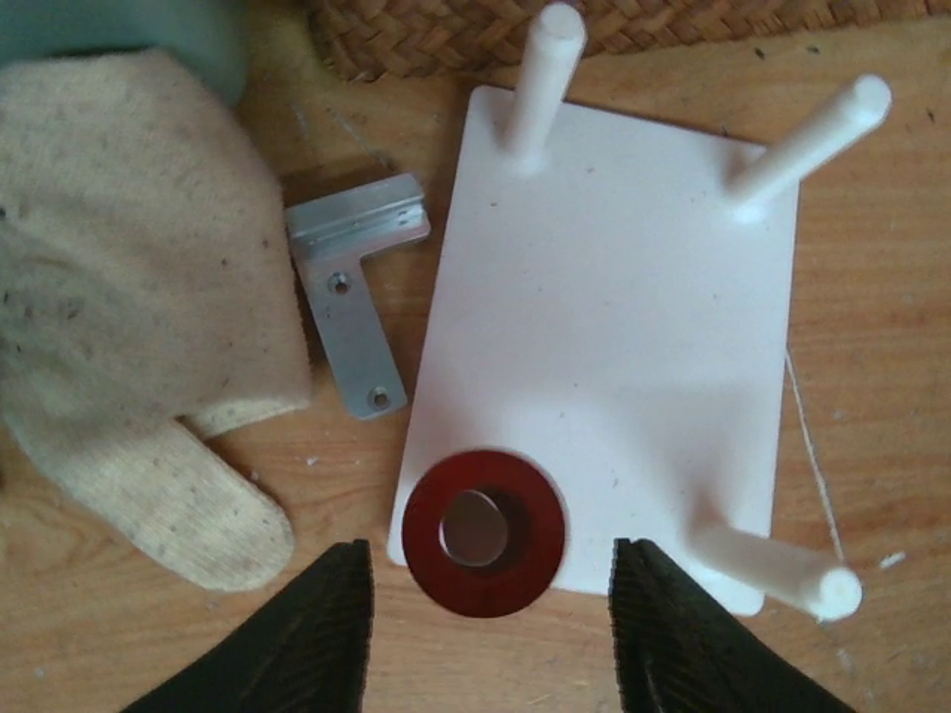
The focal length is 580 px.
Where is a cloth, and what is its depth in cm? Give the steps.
Location: (150, 318)
Edges: (155, 51), (155, 559)
Size in pixels = 559 - 51 = 508 px
Real size ≈ 13.5 cm
Distance = focal length × real size / size in pixels = 580 × 13.5 / 508 = 15.4 cm
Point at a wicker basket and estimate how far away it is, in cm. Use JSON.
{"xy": [372, 37], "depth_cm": 18.1}
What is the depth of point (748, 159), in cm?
20.3
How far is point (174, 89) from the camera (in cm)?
14.4
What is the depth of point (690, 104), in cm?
22.1
